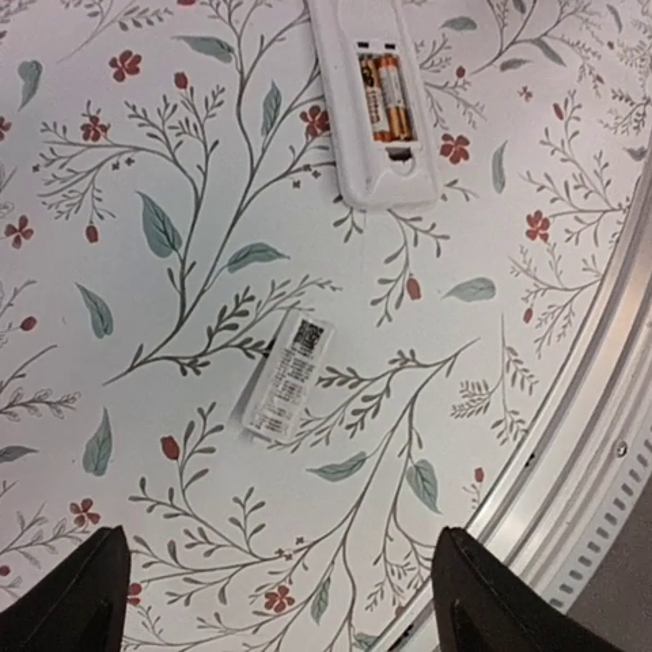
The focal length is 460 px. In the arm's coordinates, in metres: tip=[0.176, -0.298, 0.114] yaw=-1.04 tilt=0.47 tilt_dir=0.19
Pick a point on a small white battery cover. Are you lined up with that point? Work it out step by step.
Small white battery cover: pixel (279, 397)
Where the gripper would land: (240, 439)
Gap right in the image ≈ 0.017 m
Gap up in the image ≈ 0.019 m
Image right, in the arm's axes = (cos(yaw), sin(yaw)) = (cos(-1.04), sin(-1.04)) = (0.506, -0.862)
Image up, in the arm's axes = (-sin(yaw), cos(yaw)) = (0.862, 0.506)
Move = gap right · image right + gap up · image up = 0.017 · (0.506, -0.862) + 0.019 · (0.862, 0.506) = (0.025, -0.005) m
Target = tip + move = (0.176, -0.298) + (0.025, -0.005) = (0.201, -0.303) m
Distance to move = √(0.025² + (-0.005)²) = 0.025 m
Lined up (within 0.02 m)? 0.025 ≥ 0.02, so no
